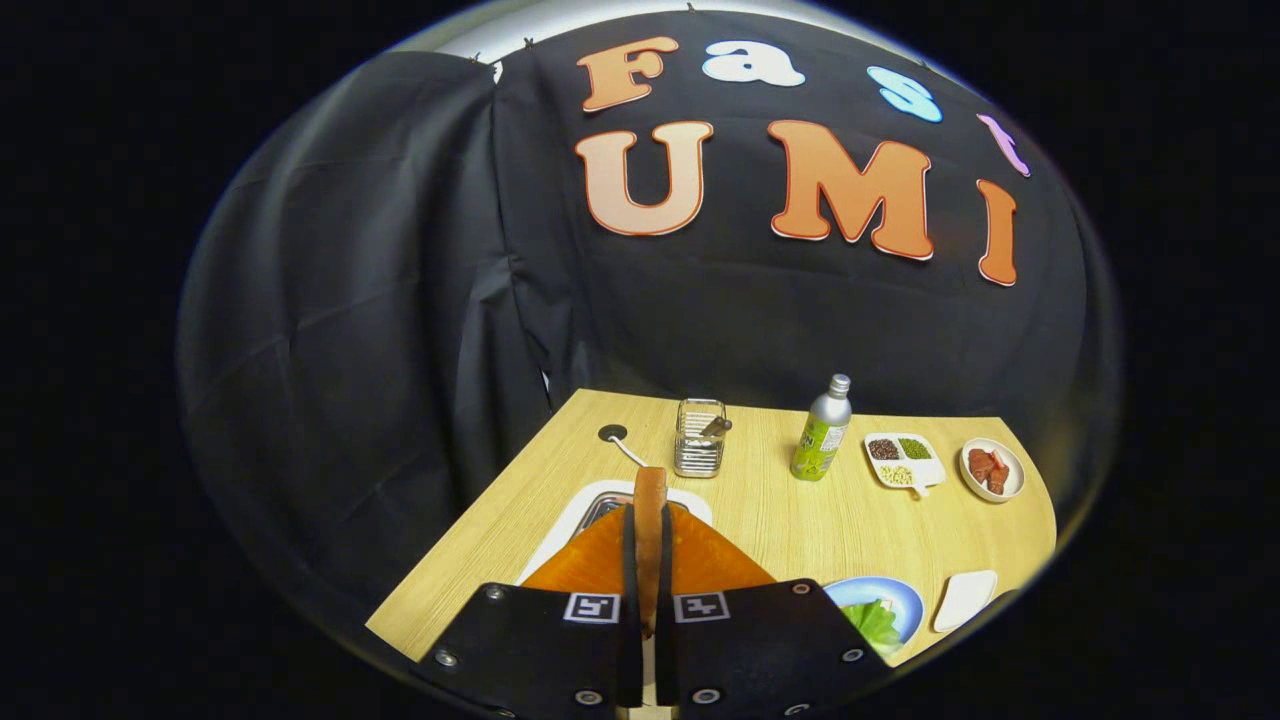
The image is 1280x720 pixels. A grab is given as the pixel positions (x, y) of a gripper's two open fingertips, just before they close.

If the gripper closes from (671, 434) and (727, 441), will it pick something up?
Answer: Yes

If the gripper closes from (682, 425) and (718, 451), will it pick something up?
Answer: No

